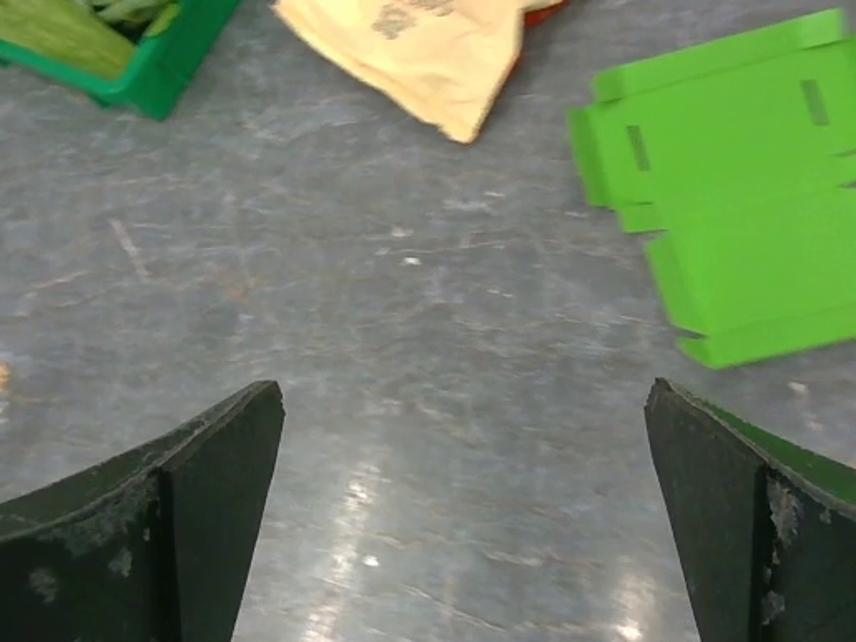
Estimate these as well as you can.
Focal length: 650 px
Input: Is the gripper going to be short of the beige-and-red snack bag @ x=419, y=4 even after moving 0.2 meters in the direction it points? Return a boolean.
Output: true
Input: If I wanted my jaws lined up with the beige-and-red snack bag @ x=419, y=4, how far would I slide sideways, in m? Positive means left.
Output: 0.03
